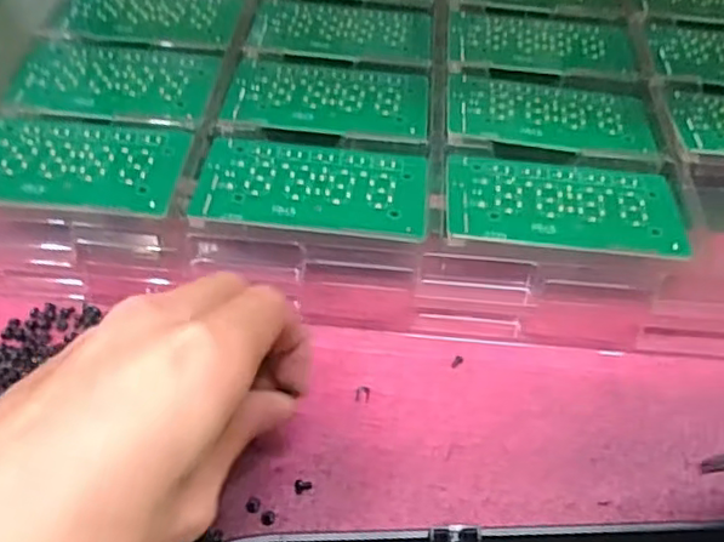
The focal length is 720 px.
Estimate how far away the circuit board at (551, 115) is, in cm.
38.1
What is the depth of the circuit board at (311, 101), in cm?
38.4
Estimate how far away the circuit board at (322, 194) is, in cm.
34.0
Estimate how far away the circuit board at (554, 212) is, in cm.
33.5
